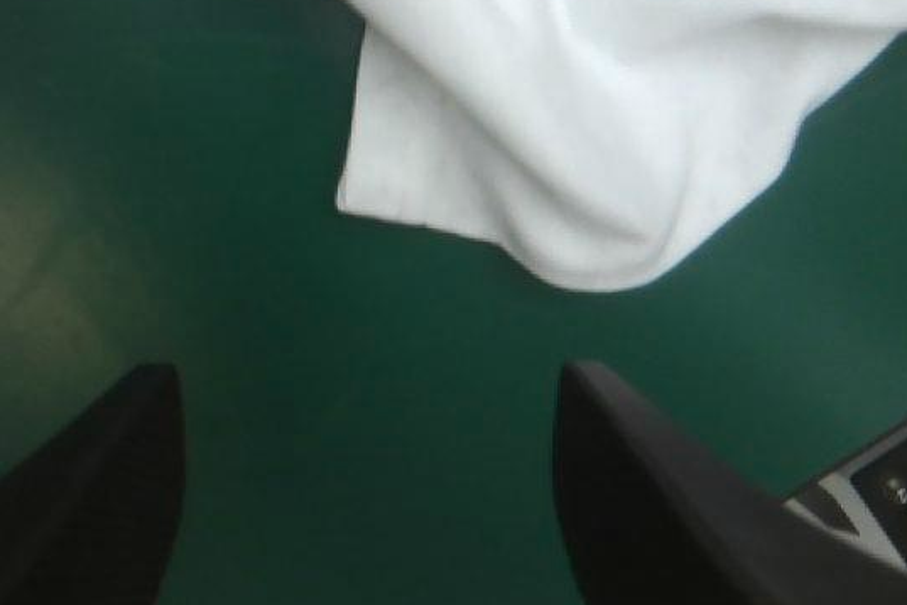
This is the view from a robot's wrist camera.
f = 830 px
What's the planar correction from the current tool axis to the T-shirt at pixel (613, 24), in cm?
Right 5.2 centimeters and up 4.4 centimeters
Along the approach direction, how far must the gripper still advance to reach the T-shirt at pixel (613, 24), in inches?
Around 3.2 inches
